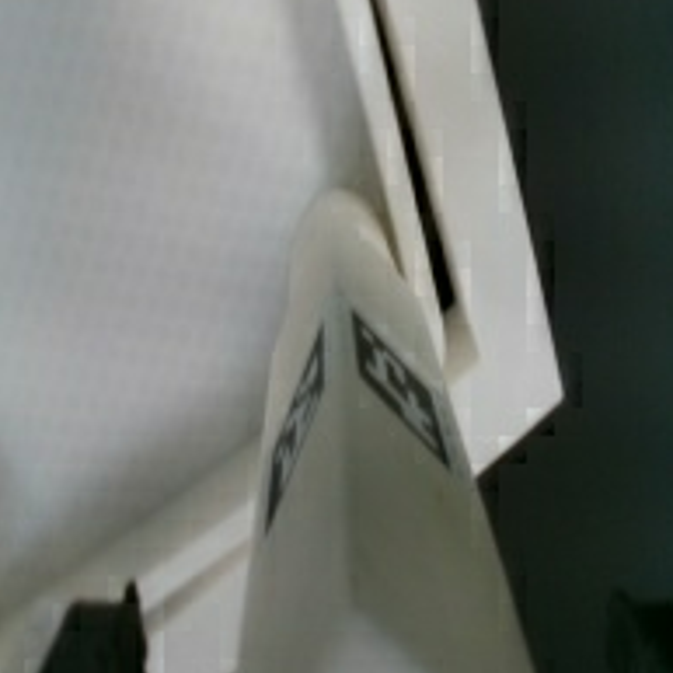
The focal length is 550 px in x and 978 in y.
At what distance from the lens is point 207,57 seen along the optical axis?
0.171 meters

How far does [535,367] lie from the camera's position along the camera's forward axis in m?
0.169

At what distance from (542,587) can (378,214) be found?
11.2 cm

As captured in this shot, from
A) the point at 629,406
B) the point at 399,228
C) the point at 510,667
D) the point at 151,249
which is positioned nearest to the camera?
the point at 510,667

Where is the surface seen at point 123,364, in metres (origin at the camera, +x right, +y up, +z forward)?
(-0.073, -0.005, 0.189)

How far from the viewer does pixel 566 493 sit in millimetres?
213

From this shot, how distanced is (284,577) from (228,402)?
0.379 ft

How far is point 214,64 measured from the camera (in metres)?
0.172

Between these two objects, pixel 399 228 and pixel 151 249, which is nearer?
pixel 399 228

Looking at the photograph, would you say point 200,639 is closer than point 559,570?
Yes

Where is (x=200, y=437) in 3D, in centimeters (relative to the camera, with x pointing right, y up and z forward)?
(-4.8, -2.0, 19.6)

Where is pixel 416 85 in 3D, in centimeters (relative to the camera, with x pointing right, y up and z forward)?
(2.2, 3.9, 15.1)

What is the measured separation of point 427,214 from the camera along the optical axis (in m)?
0.184

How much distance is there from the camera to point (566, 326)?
19.9cm

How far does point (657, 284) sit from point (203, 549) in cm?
16.7

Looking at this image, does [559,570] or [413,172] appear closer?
[413,172]

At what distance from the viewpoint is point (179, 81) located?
0.172 metres

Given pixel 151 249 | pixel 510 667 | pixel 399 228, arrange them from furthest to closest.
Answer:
pixel 151 249 > pixel 399 228 > pixel 510 667

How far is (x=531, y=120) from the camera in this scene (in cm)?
18.3

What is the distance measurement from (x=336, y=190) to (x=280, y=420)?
0.228ft

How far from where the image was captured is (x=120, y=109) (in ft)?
0.565

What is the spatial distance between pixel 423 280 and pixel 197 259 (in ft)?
0.246

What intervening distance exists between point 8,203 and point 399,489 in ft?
0.498
